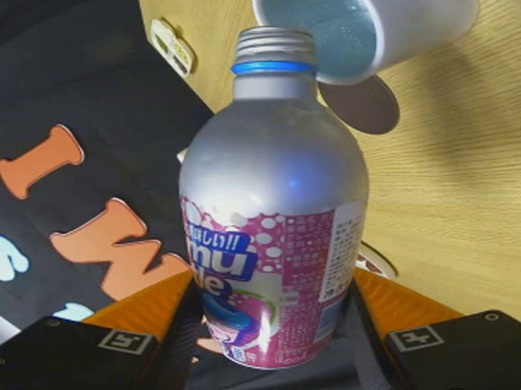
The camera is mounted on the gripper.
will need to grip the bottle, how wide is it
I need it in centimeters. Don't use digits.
Six centimetres

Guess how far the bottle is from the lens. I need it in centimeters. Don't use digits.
Nine centimetres

